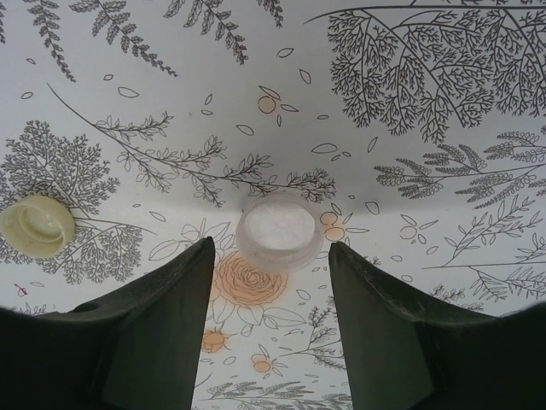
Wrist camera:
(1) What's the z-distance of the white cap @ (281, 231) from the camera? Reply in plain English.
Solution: In camera coordinates, the white cap @ (281, 231) has a depth of 6.7 in.
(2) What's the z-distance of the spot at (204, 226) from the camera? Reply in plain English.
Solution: In camera coordinates, the spot at (204, 226) has a depth of 6.7 in.
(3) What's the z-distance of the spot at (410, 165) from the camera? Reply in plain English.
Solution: In camera coordinates, the spot at (410, 165) has a depth of 6.0 in.
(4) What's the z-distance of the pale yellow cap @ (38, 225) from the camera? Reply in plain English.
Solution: In camera coordinates, the pale yellow cap @ (38, 225) has a depth of 6.6 in.
